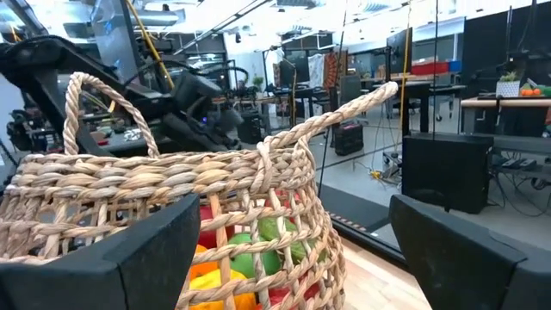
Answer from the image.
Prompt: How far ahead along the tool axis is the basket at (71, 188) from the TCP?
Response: 2.4 in

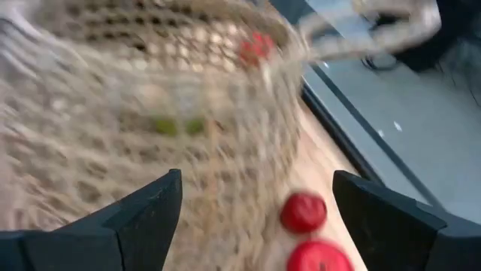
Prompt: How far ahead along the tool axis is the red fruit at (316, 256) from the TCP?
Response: 4.4 in

